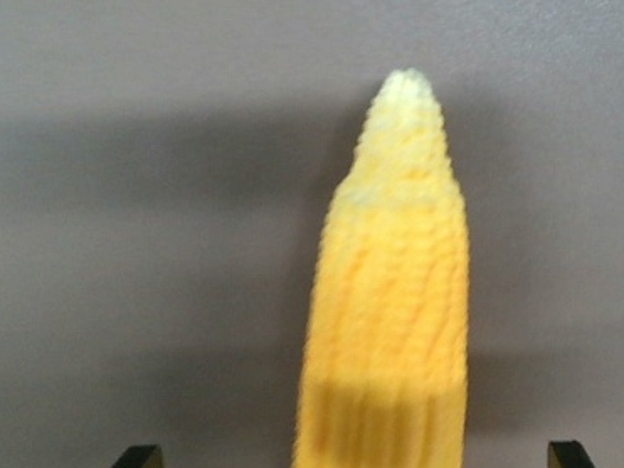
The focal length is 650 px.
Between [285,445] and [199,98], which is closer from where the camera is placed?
[199,98]

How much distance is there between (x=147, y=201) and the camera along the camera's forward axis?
0.207m

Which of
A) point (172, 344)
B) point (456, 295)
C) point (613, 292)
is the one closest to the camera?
point (456, 295)

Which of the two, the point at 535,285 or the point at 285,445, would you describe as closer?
the point at 535,285

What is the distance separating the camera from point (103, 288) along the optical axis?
0.217 m

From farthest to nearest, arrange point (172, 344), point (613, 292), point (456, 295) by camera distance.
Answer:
point (172, 344), point (613, 292), point (456, 295)

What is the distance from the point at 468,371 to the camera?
204 millimetres

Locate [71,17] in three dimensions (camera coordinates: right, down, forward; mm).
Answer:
(-69, -63, 197)

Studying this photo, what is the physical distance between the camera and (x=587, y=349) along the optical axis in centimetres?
19.5

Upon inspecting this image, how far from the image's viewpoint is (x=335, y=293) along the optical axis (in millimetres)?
162

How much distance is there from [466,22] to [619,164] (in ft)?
0.199

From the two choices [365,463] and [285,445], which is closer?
[365,463]

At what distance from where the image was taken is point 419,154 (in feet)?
0.527

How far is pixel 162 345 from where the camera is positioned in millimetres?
219

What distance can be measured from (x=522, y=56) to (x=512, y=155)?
1.12 inches

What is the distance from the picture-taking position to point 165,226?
0.684ft

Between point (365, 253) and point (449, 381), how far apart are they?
4.0 cm

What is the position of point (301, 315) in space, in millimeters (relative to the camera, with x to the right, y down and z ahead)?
(-3, 26, 208)

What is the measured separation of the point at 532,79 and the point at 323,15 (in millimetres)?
62

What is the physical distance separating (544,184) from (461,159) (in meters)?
0.026

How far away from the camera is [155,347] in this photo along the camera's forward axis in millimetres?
219

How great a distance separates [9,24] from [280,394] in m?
0.138

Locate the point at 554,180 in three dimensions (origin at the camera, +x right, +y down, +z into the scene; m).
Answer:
(0.071, -0.016, 0.184)
